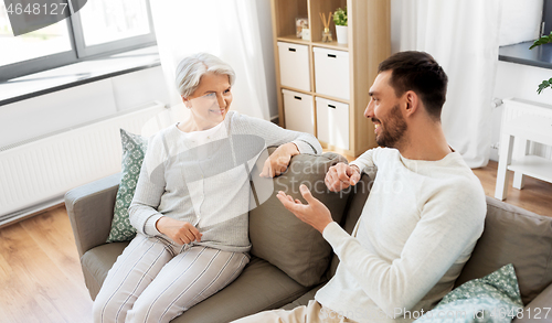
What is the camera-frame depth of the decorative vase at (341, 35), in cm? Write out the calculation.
Edges: (341, 25), (341, 44)
True span across the line of sight ≈ 12.6 cm
Span in pixels = 44 − 25 = 19 px
Focal length ≈ 500 px
Distance from the camera = focal length × true span ÷ span in pixels = 500 × 12.6 ÷ 19 = 331.6 cm
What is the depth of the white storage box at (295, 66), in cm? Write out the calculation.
Edges: (292, 43), (295, 88)
True span across the line of sight ≈ 33.0 cm
Span in pixels = √((295 − 292)² + (88 − 43)²) = 45 px
Distance from the camera = focal length × true span ÷ span in pixels = 500 × 33.0 ÷ 45 = 366.7 cm
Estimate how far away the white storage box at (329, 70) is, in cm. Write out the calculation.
Edges: (331, 49), (332, 96)
True span across the line of sight ≈ 32.6 cm
Span in pixels = √((332 − 331)² + (96 − 49)²) = 47 px
Distance from the camera = focal length × true span ÷ span in pixels = 500 × 32.6 ÷ 47 = 346.8 cm
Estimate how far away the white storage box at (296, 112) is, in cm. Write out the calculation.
Edges: (282, 89), (313, 134)
True span across the line of sight ≈ 42.2 cm
Span in pixels = √((313 − 282)² + (134 − 89)²) = 55 px
Distance from the camera = focal length × true span ÷ span in pixels = 500 × 42.2 ÷ 55 = 383.6 cm
